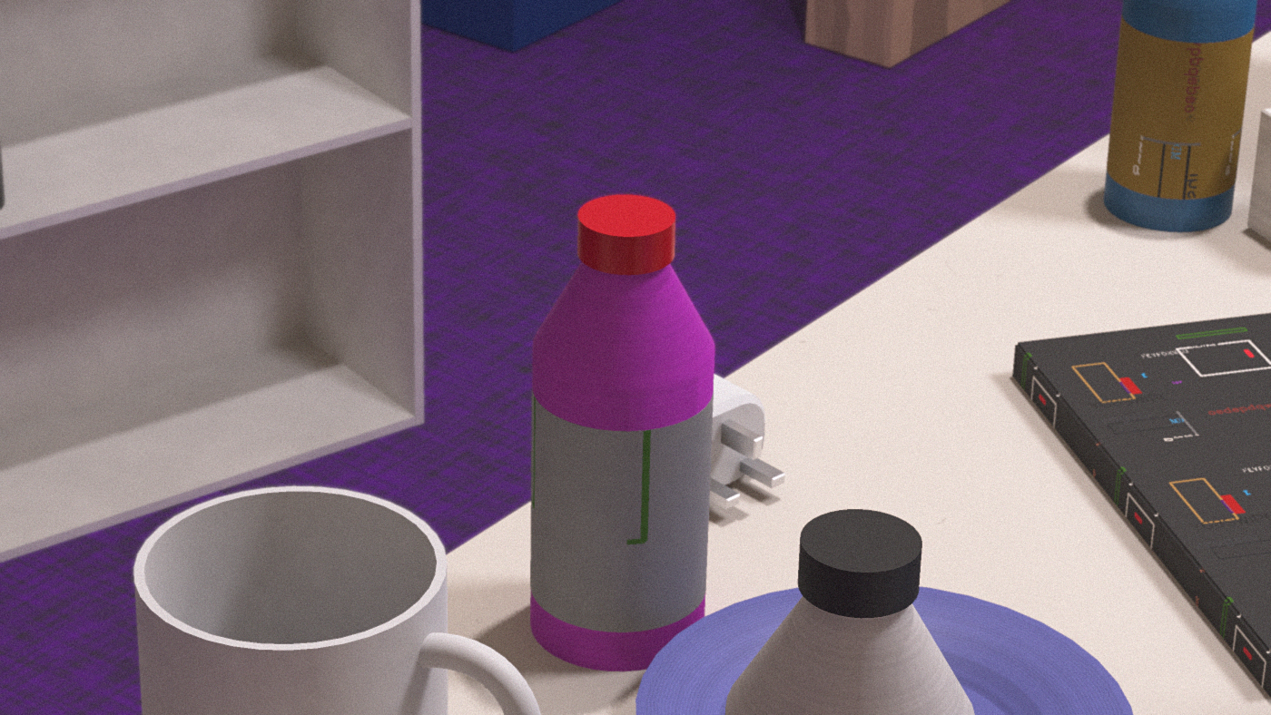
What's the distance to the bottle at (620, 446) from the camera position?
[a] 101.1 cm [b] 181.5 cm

a

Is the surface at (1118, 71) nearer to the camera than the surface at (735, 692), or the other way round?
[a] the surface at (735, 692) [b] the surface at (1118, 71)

a

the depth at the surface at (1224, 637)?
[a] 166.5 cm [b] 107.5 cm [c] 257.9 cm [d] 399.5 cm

b

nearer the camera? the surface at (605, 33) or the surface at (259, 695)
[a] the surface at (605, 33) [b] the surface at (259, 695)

b

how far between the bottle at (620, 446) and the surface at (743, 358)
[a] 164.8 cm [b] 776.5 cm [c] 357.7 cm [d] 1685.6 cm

a

